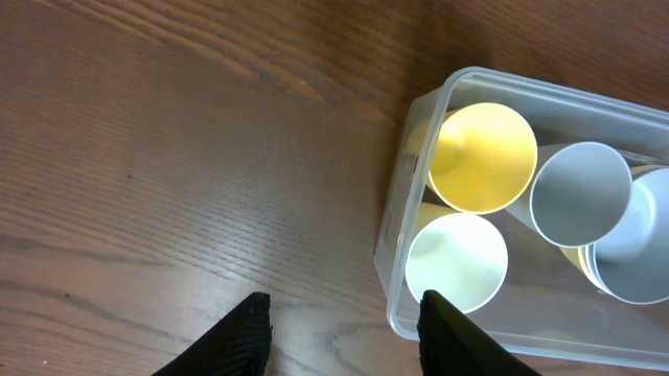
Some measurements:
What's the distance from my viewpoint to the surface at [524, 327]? 36.0 cm
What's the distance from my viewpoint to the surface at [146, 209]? 29.3 cm
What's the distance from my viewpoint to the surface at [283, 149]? 29.8 cm
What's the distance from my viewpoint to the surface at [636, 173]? 27.6 cm
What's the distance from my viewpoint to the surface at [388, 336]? 34.3 cm
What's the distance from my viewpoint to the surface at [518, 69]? 30.9 cm
